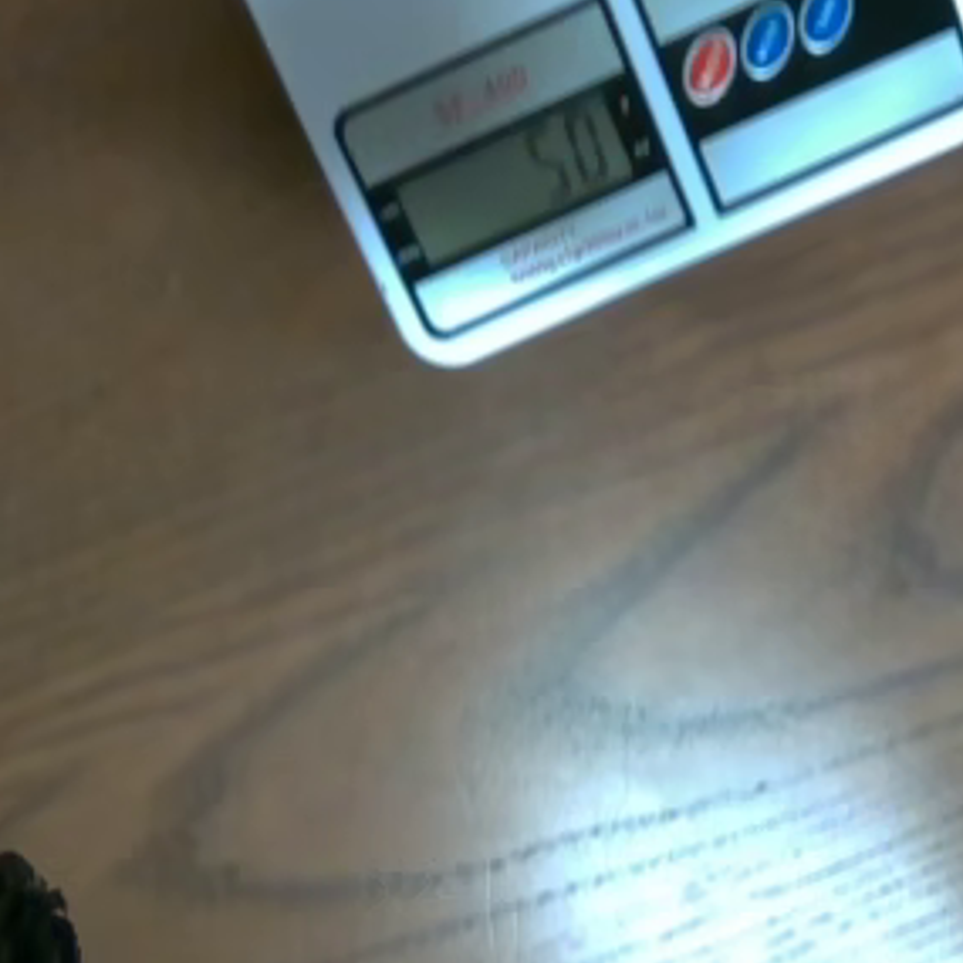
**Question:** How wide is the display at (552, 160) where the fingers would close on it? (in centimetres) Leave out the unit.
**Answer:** 2.1

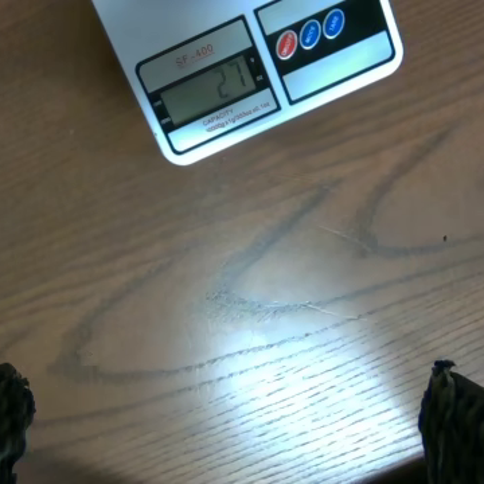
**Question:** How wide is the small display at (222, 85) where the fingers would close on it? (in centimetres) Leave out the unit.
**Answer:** 1.9

